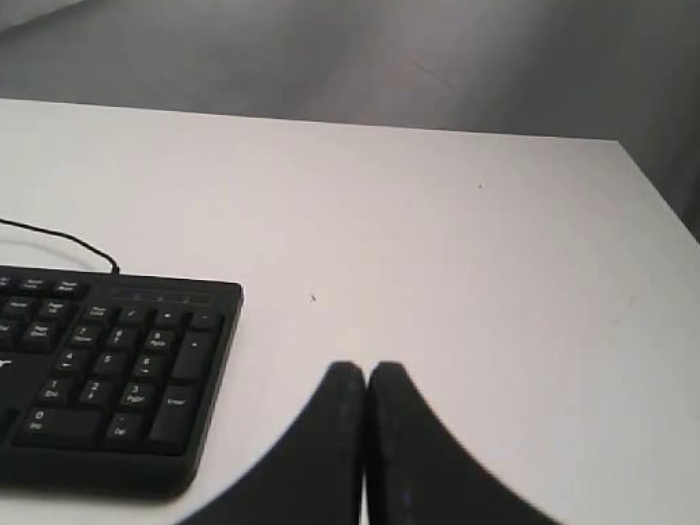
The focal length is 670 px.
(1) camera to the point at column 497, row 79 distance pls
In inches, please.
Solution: 34
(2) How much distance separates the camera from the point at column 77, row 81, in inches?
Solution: 34
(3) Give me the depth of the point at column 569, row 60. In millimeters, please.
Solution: 843
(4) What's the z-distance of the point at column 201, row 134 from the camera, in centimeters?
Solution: 63
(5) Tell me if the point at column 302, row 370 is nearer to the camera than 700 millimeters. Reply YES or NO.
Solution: YES.
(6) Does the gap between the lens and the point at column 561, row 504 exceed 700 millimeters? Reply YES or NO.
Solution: NO.
